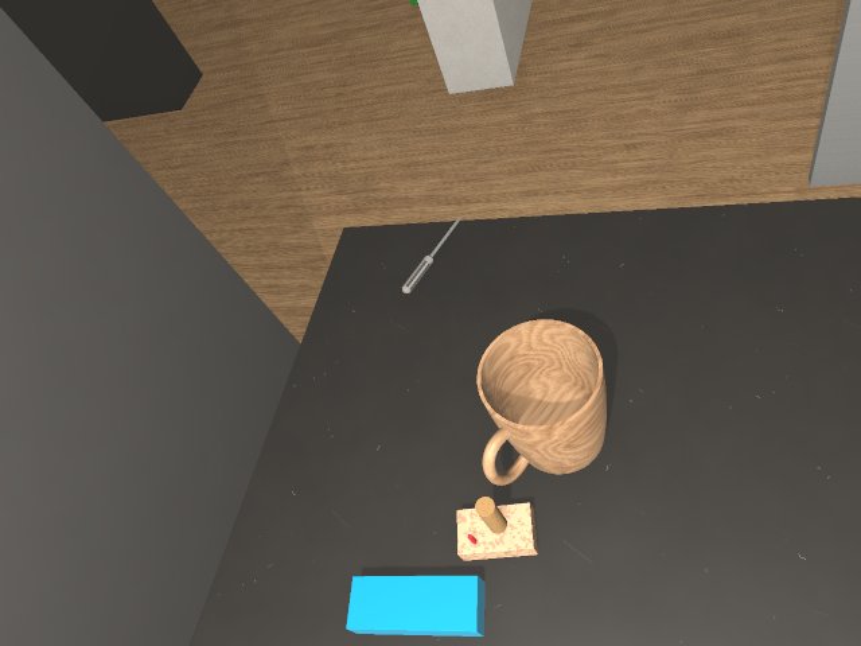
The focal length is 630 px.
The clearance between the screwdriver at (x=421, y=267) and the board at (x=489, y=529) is 26.5 centimetres.
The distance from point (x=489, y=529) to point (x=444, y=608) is 7.0 centimetres.
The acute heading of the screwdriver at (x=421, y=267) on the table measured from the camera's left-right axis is 55 deg.
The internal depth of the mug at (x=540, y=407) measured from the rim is 10.5 centimetres.
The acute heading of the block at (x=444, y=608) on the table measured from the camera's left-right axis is 4 deg.
